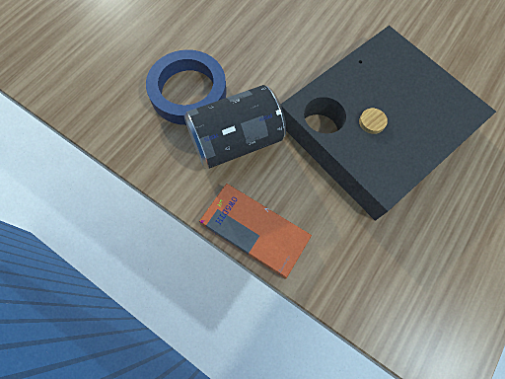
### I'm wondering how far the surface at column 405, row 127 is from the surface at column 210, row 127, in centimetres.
24.4

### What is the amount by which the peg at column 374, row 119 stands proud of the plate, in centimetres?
0.8

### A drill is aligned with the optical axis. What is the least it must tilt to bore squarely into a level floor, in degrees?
20

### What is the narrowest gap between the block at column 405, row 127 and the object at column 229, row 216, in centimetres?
7.9

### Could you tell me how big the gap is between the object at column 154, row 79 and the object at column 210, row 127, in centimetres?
1.0

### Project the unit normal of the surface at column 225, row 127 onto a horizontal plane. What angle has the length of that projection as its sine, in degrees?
25

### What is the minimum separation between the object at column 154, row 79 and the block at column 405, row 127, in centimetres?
8.0

